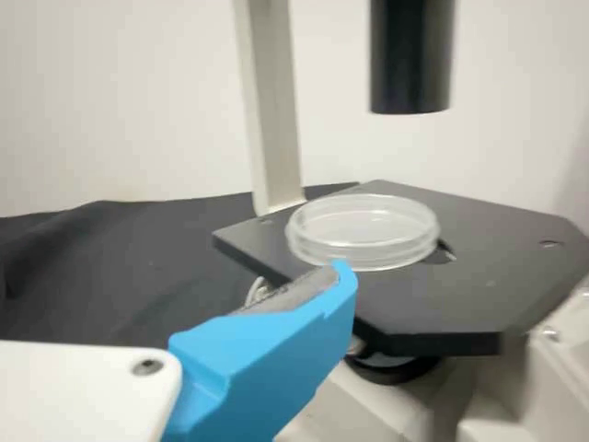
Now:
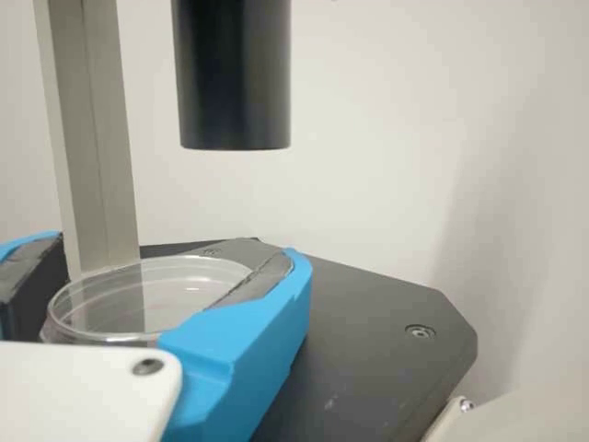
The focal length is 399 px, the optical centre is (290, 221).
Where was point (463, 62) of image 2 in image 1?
[581, 46]
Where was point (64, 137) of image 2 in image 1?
[264, 112]
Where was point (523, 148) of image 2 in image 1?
out of view
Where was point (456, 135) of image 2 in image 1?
[571, 113]
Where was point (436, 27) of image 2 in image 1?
[556, 16]
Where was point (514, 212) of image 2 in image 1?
out of view
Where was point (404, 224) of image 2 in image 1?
[514, 195]
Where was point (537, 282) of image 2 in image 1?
out of view
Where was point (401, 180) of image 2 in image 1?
[514, 154]
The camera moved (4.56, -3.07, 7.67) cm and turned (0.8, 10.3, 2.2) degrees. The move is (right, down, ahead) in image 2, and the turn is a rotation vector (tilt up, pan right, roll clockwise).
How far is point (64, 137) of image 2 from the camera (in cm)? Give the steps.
In image 1: (264, 112)
Lens distortion: small
With the camera's turn undone = (264, 112) rotated by (-0.8, -10.3, -2.2) degrees = (186, 117)
Disparity in x = 186 − 64 = 122 px
Pixels from centre = 186 − 290 = -104 px
Depth = (focal length × move right − pixels from centre × move ahead) / disparity = (399 × 4.56 − (-104) × 7.67) / 122 = (1819.44 − (-797.68)) / 122 = 2617.12 / 122 = 21.5 cm
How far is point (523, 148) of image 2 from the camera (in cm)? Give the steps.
In image 1: out of view, so can't triangulate
Depth ≈ 29.9 cm
